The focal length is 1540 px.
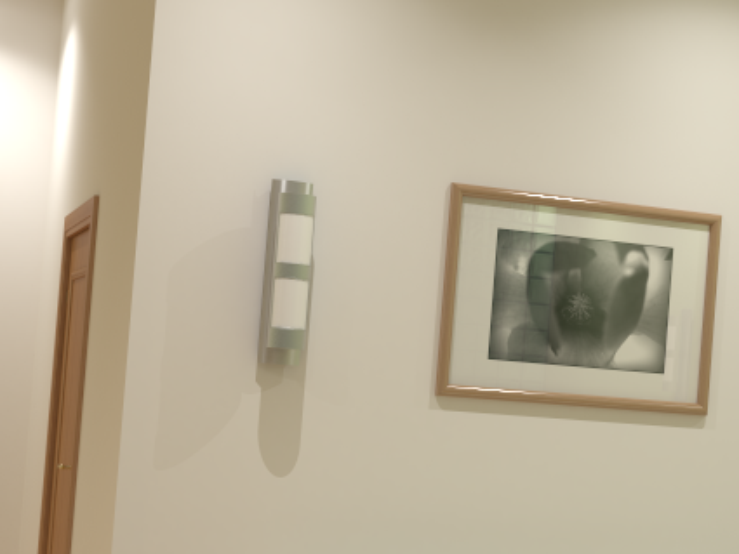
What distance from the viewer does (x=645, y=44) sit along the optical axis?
5.30m

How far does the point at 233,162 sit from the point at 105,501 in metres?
1.16

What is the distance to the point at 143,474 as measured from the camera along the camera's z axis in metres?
4.73

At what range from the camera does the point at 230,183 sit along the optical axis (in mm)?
4855

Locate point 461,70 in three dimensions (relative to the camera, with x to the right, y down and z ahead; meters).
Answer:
(0.30, -0.68, 5.10)

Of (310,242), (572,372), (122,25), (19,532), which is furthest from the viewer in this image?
(19,532)

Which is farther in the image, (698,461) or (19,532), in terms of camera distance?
(19,532)

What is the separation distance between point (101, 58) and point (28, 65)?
1906mm

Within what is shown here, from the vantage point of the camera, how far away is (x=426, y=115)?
16.6 ft

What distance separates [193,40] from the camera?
4.84 m

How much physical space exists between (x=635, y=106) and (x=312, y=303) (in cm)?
133

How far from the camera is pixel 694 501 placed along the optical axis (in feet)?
17.3

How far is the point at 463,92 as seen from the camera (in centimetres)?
510

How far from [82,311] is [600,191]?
6.81ft

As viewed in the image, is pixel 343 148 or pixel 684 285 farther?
pixel 684 285

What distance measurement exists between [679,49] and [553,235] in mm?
803

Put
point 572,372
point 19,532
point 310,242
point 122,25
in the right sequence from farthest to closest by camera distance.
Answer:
point 19,532 → point 122,25 → point 572,372 → point 310,242

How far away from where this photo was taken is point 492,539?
5062 mm

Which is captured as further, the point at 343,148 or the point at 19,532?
the point at 19,532

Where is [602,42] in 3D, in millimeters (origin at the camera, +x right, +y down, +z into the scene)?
(789, -793, 5253)

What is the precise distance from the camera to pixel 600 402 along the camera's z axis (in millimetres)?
5170

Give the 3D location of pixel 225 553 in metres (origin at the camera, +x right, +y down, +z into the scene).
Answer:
(-0.45, 0.87, 4.80)

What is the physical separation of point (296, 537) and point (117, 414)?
2.25 feet
